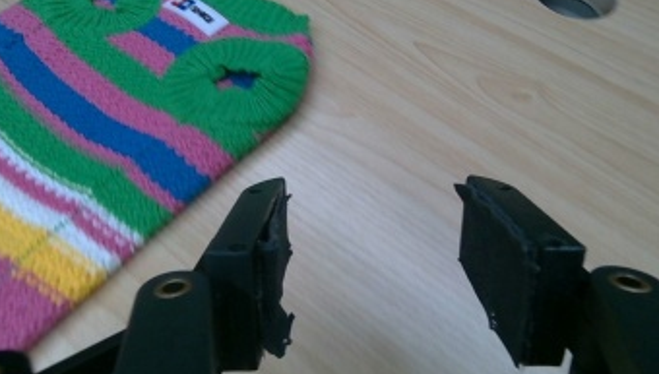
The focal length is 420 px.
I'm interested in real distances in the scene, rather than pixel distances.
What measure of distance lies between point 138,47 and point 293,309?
0.155 m

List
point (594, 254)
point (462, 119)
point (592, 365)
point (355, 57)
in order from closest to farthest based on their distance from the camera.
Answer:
point (592, 365) < point (594, 254) < point (462, 119) < point (355, 57)

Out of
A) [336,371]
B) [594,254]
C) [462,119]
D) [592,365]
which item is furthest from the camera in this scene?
[462,119]

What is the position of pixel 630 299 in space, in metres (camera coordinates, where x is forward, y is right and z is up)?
(0.061, 0.045, -0.017)

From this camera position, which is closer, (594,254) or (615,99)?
(594,254)

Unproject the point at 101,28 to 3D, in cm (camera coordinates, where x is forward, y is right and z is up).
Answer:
(22.2, -12.0, 8.4)

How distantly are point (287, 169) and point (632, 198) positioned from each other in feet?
0.489

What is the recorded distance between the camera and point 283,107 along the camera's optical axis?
0.643ft

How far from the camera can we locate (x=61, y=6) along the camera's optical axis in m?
0.228

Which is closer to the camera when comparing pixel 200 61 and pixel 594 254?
pixel 594 254

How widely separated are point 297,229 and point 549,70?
15.5 centimetres

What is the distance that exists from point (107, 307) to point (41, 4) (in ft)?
0.579

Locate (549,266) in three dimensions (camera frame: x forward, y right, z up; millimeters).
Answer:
(68, 36, -13)

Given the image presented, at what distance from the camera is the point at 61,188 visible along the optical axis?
0.574 ft

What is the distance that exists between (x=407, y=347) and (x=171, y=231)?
3.94 inches

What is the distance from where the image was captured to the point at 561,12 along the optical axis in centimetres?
24.7

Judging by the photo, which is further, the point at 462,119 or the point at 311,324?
the point at 462,119

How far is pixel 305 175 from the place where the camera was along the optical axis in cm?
18.2

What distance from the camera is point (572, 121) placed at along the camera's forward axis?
7.76 inches

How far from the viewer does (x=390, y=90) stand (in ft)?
0.680

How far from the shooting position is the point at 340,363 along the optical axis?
14.5cm

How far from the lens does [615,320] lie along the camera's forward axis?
2.27 inches

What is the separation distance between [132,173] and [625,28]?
268mm
